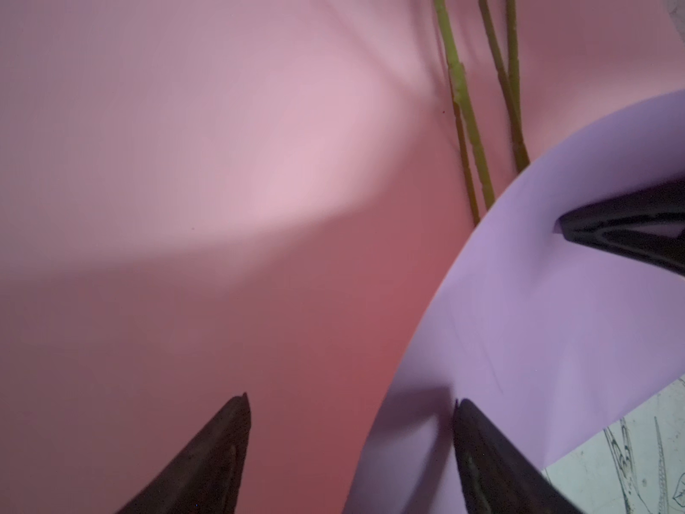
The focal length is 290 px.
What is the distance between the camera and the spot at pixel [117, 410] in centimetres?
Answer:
9.9 cm
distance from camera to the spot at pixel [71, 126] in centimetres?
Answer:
9.8 cm
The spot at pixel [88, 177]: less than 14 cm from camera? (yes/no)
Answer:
Yes
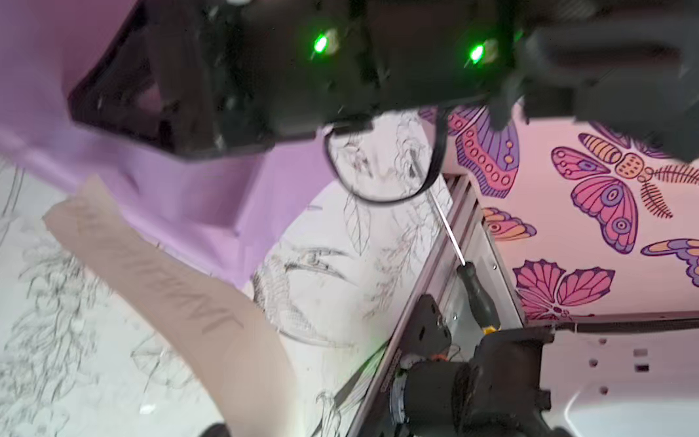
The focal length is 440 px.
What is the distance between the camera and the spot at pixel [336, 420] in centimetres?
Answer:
35.5 cm
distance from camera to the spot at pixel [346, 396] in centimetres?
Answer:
36.7 cm
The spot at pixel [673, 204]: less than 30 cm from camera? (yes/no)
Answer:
No
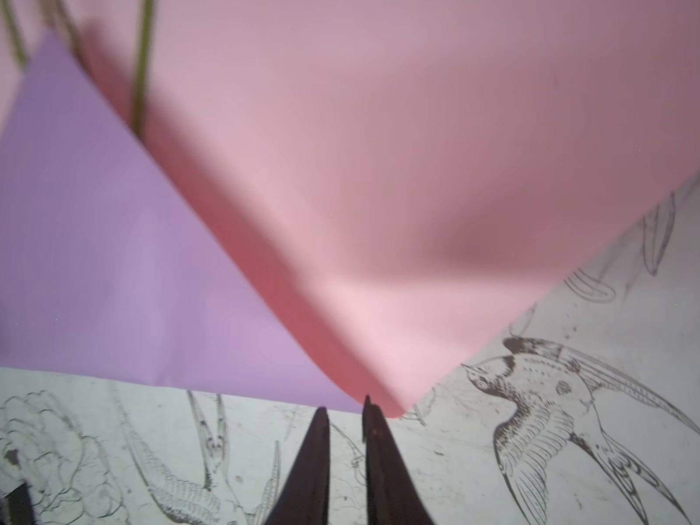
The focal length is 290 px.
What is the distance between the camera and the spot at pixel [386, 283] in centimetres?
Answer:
16.6 cm
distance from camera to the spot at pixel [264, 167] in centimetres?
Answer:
16.3 cm
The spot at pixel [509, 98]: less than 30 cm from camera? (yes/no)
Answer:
Yes
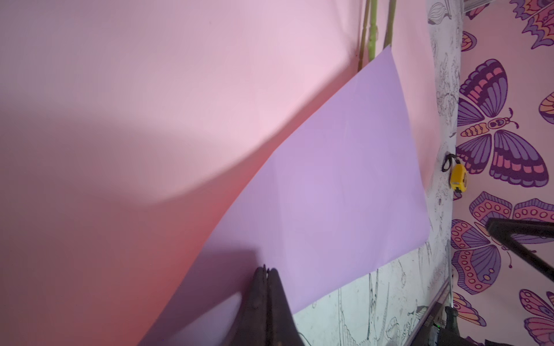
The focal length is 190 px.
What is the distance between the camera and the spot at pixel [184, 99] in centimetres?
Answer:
8.0 cm
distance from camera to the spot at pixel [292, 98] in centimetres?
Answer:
11.4 cm
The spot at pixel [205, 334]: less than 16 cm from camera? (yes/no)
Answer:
Yes
